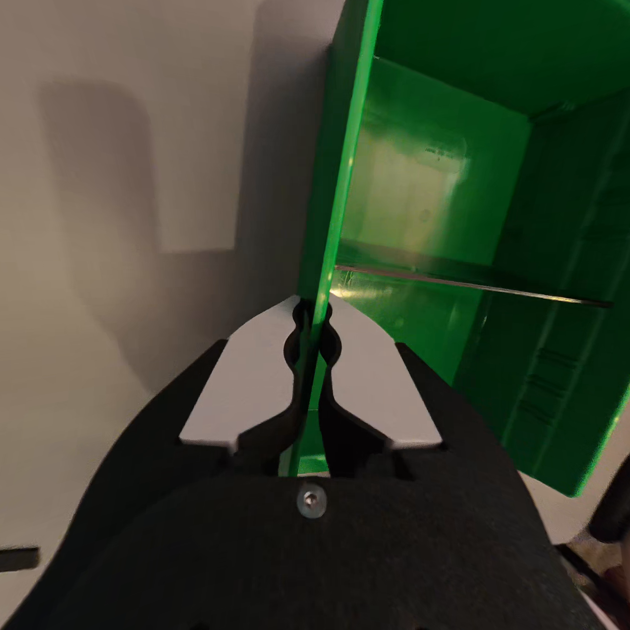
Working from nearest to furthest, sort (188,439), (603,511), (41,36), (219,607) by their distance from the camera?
(219,607) → (188,439) → (41,36) → (603,511)

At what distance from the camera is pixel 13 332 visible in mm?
164

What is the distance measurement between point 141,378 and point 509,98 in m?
0.332

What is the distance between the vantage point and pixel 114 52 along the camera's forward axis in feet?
0.463

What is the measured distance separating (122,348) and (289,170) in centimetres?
16.7

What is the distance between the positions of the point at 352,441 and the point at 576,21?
22.5cm

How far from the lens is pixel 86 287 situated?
0.549 feet

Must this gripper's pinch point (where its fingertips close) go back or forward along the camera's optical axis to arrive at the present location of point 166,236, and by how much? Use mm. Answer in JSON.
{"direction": "forward", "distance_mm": 27}

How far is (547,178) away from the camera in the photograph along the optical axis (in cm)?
20.3

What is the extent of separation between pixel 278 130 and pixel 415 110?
0.097m

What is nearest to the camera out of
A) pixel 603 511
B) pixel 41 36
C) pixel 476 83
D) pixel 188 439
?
pixel 188 439

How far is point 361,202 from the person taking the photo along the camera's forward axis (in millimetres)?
193

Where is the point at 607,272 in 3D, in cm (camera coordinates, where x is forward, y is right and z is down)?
(17.3, 19.2, -2.8)

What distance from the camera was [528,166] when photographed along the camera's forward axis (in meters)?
0.213

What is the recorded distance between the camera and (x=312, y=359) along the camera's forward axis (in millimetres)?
118

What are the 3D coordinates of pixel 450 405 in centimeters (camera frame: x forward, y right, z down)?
(7.2, 3.7, 2.5)

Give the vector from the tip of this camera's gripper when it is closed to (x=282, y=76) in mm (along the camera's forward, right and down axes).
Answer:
(19, -19, -138)

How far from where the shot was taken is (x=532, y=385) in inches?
8.30

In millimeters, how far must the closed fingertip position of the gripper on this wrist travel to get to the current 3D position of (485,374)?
199

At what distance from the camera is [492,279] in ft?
0.619

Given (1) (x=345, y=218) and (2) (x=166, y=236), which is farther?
(1) (x=345, y=218)

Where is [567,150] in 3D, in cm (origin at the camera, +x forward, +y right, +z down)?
(19.2, 18.4, -12.0)

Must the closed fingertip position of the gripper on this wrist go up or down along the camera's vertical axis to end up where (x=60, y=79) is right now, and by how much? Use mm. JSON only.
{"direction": "up", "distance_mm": 115}

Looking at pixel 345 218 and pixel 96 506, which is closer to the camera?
pixel 96 506

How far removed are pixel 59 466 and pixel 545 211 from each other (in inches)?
16.18
